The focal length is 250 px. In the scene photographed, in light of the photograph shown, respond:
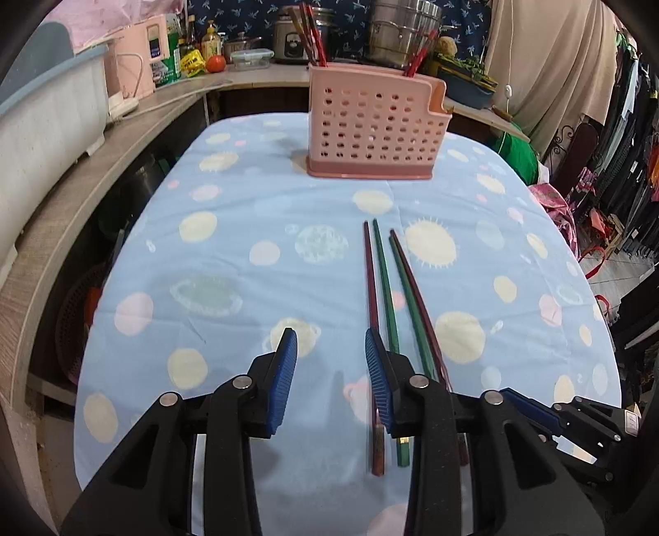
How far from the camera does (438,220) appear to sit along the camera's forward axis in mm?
285

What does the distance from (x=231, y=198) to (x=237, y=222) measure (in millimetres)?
45

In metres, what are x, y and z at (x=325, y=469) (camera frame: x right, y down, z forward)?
(-0.003, 0.137, 0.133)

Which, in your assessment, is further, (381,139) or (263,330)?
(381,139)

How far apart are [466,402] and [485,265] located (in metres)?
0.229

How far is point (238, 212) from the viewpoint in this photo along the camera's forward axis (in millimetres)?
267

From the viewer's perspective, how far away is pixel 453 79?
2.018 ft

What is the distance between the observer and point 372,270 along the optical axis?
9.21 inches

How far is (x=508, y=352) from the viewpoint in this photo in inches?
7.54

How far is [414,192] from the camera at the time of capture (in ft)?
1.034

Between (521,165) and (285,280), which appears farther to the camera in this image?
(521,165)

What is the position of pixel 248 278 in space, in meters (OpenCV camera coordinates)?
(-0.073, 0.010, 0.218)

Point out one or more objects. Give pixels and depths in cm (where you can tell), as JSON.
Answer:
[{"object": "tablecloth", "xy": [231, 256], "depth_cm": 23.1}, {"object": "rice cooker", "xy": [292, 37]}, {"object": "pink perforated utensil holder", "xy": [372, 123], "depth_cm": 26.1}, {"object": "steel pot", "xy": [404, 29]}]

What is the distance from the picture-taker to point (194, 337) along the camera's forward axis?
180 millimetres

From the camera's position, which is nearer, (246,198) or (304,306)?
(304,306)

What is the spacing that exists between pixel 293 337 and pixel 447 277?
0.598 ft

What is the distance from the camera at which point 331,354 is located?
0.186 m

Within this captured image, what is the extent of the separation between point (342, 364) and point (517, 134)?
990 millimetres
